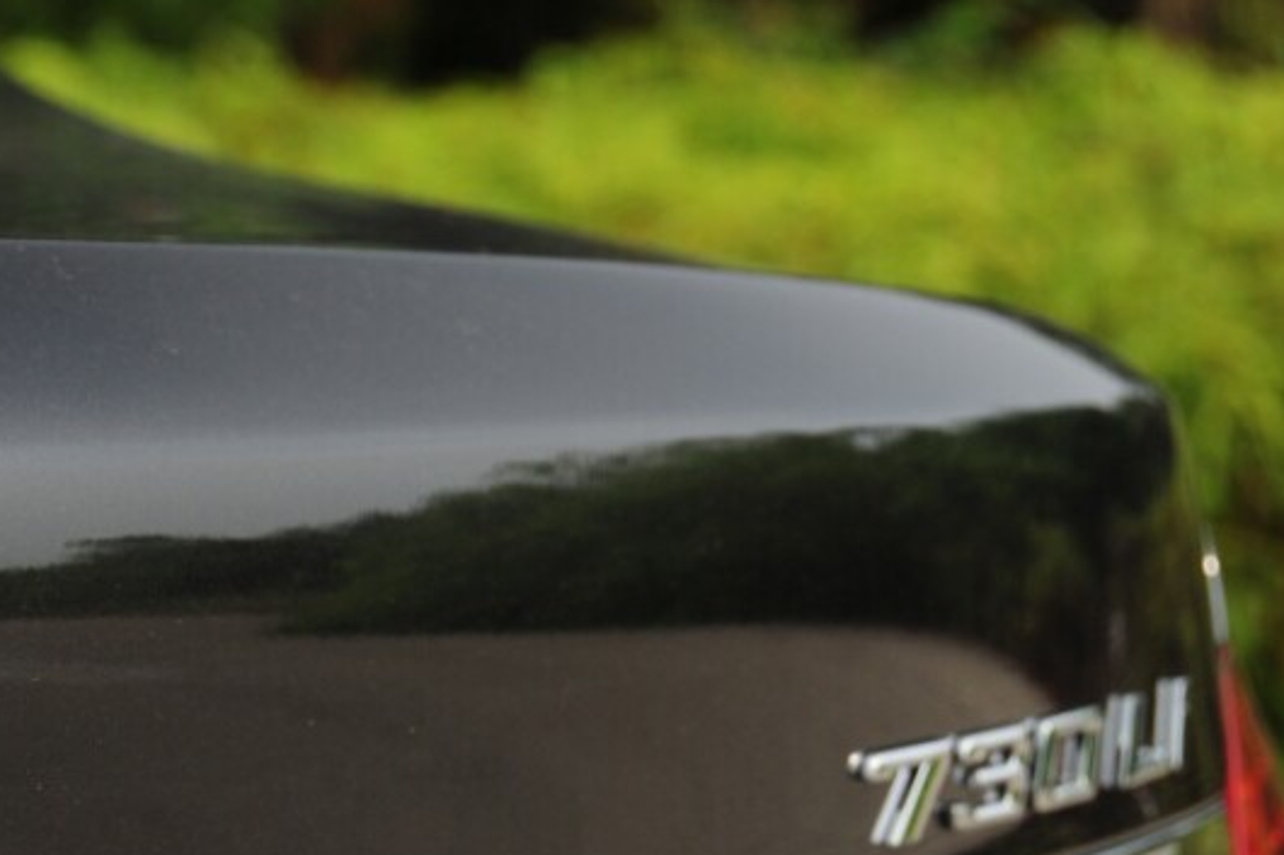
> the camera and the 730li chrome lettering near (x=1028, y=764) more than 10 inches apart?
yes
> Now find how far point (x=723, y=805) is from the 730li chrome lettering near (x=1028, y=764). [inches] Digits only.
3.3
> Compute the depth of point (x=807, y=412) in camera coordinates. [inches] Digits only.
34.1
> Give me the depth of point (x=262, y=819). [inches] Digits only.
31.3
